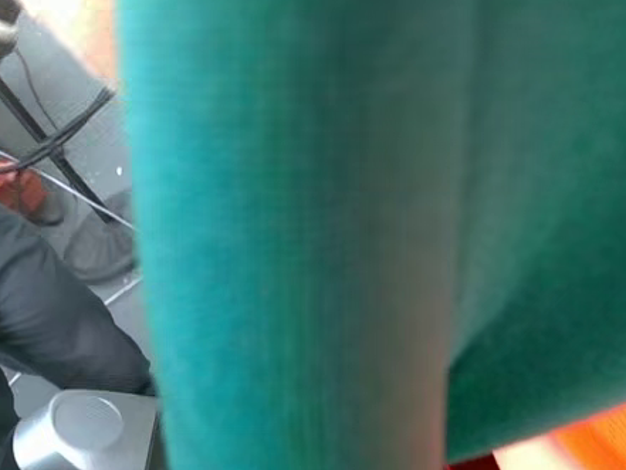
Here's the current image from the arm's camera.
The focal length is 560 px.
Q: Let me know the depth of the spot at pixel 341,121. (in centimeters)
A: Roughly 5.1 centimeters
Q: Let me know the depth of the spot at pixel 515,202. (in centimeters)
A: Roughly 6.6 centimeters
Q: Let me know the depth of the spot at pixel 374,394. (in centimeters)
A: Roughly 5.4 centimeters
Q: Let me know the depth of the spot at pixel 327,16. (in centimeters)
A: Roughly 4.9 centimeters
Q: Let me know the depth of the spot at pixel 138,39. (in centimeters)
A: Roughly 4.7 centimeters
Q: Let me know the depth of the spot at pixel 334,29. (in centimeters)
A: Roughly 5.0 centimeters
